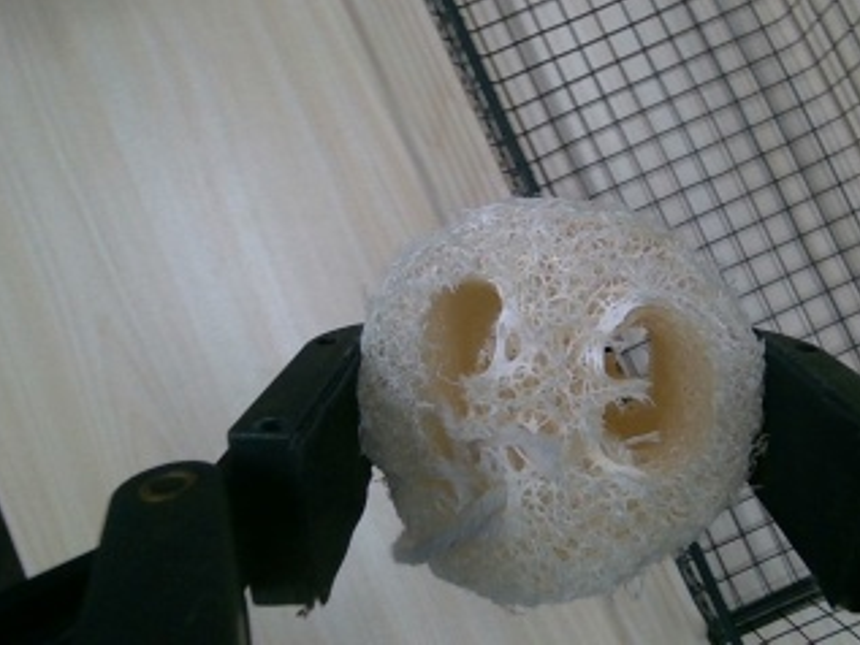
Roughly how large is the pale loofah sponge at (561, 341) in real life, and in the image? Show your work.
True span ≈ 5.5 cm
Edges: (561, 201), (561, 600)
Span in pixels = 600 - 201 = 399 px
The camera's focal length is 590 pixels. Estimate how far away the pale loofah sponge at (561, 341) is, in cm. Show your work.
Depth = focal length × true span / span in pixels = 590 × 5.5 / 399 = 8.1 cm
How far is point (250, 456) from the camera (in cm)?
6.7
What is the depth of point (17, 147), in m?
0.263
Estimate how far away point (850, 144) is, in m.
0.254
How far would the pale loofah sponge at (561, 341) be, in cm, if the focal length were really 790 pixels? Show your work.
Depth = focal length × true span / span in pixels = 790 × 5.5 / 399 = 10.9 cm
